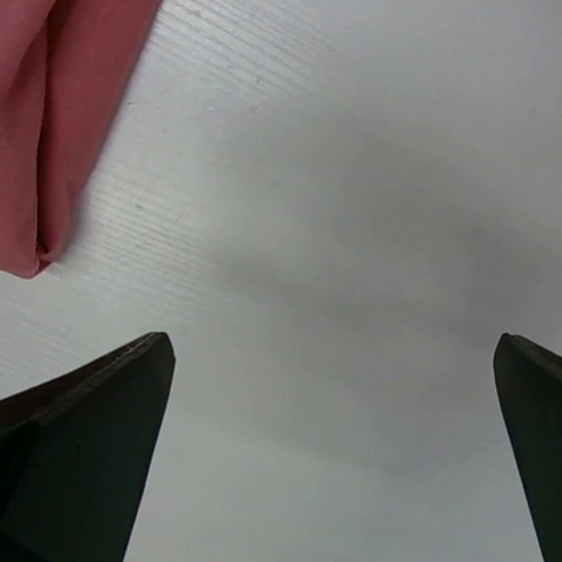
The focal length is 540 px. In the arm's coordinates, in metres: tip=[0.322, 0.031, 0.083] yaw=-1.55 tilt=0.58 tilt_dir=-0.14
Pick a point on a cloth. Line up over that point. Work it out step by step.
Cloth: at (23, 34)
Where the gripper would land: (313, 264)
Offset right in the image ≈ -0.092 m
Offset up in the image ≈ 0.087 m
Image right, in the arm's axes = (cos(yaw), sin(yaw)) = (cos(-1.55), sin(-1.55)) = (0.021, -1.000)
Image up, in the arm's axes = (-sin(yaw), cos(yaw)) = (1.000, 0.021)
Move = offset right · image right + offset up · image up = -0.092 · (0.021, -1.000) + 0.087 · (1.000, 0.021) = (0.085, 0.094) m
New position = tip + move = (0.322, 0.031) + (0.085, 0.094) = (0.407, 0.125) m
Length of the move = √(0.085² + 0.094²) = 0.127 m
Lined up already (within 0.02 m)? 0.127 ≥ 0.02, so no
